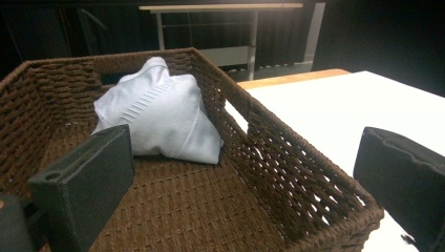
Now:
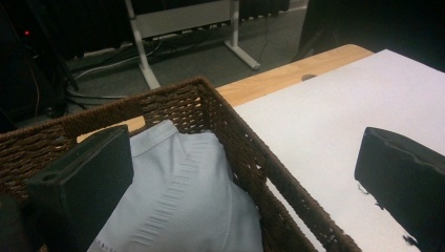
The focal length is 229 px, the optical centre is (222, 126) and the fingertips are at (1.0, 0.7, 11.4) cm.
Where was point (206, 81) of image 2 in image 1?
[197, 51]
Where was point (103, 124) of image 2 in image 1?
[120, 68]
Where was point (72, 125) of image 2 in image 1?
[100, 63]
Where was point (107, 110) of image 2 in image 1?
[124, 58]
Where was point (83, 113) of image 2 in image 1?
[108, 56]
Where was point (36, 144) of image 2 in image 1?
[74, 71]
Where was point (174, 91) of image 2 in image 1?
[173, 56]
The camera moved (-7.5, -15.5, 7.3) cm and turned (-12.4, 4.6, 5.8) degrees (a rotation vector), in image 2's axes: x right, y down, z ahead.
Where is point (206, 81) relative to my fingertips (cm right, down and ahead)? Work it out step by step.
In image 1: (197, 51)
Lens distortion: small
Without the rotation = (197, 51) rotated by (12.4, -4.6, -5.8) degrees = (163, -6)
Disparity in y = -6 - 81 = -87 px
Pixels from centre = -6 - 126 = -132 px
Depth = (focal length * move down - pixels from centre * move ahead) / disparity = (229 * (-15.5) - (-132) * 7.3) / (-87) = (-3549.5 - (-963.6)) / (-87) = -2585.9 / (-87) = 29.7 cm
Right of the camera = (x - centre x) * depth / focal length = (206 - 222) * 29.7 / 229 = -2.1 cm
Down from the camera = (y - centre y) * depth / focal length = (81 - 126) * 29.7 / 229 = -5.8 cm
From the fingertips = (right, down, depth) - fingertips = (-2.1, -5.8, 29.7) - (1.0, 0.7, 11.4) = (-3.1, -6.5, 18.3) cm
Between the fingers? no
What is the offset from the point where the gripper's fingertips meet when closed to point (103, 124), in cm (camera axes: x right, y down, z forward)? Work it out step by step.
In image 1: (120, 68)
Lens distortion: small
Without the rotation = (120, 68) rotated by (12.4, -4.6, -5.8) degrees = (79, 21)
Disparity in y = 21 - 124 = -103 px
Pixels from centre = 21 - 126 = -105 px
Depth = (focal length * move down - pixels from centre * move ahead) / disparity = (229 * (-15.5) - (-105) * 7.3) / (-103) = (-3549.5 - (-766.5)) / (-103) = -2783 / (-103) = 27.0 cm
Right of the camera ~ -14.2 cm
Down from the camera ~ -0.3 cm
From the fingertips = (right, down, depth) - fingertips = (-14.2, -0.3, 27.0) - (1.0, 0.7, 11.4) = (-15.2, -1.0, 15.6) cm
Between the fingers? no
